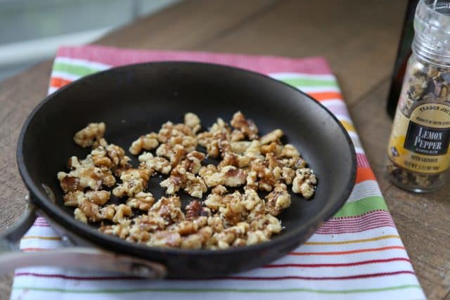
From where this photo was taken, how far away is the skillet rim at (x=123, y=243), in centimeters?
59.3

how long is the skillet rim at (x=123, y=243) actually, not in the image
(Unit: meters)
0.240

